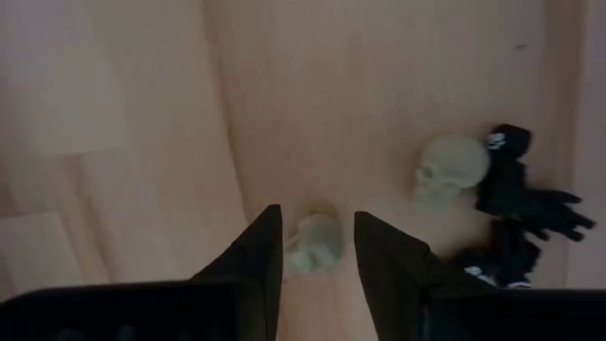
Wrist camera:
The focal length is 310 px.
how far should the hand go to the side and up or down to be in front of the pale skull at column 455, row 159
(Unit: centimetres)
4.5 to the right, 2.2 up

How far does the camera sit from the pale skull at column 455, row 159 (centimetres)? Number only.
11.2

